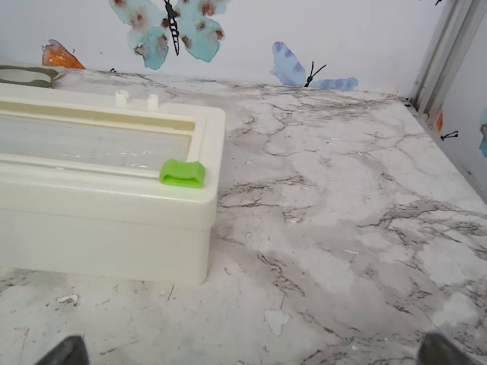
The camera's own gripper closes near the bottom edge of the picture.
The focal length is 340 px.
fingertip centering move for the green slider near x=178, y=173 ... left 3.4 cm and up 0.6 cm
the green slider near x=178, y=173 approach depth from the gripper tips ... 9.1 cm
